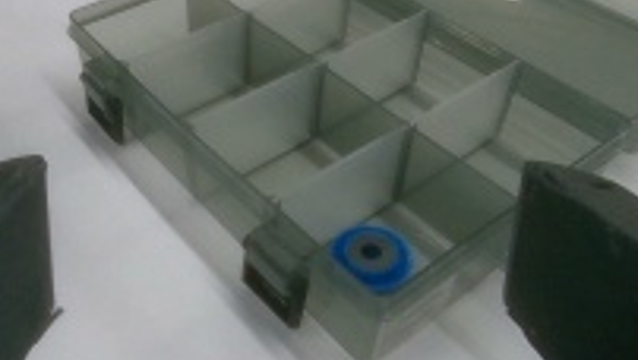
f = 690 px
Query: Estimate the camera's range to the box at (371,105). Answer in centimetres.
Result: 26.4cm
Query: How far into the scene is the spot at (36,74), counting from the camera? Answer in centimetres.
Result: 32.5cm
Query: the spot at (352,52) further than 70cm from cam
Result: No
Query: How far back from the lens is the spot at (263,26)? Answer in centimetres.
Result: 29.3cm
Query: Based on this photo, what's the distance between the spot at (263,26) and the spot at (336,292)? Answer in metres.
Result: 0.135m
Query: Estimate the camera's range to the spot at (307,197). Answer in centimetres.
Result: 23.2cm
